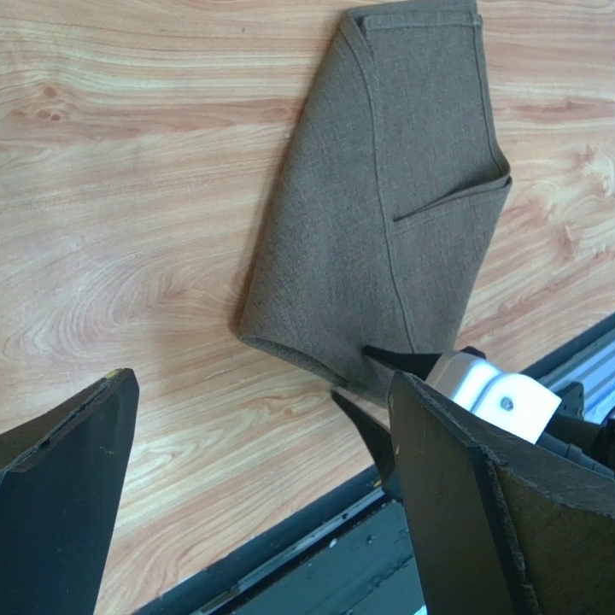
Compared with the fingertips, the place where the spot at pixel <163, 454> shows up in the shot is lower.
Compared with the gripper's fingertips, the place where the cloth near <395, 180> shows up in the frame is higher.
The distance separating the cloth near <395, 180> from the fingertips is 12.1 inches.
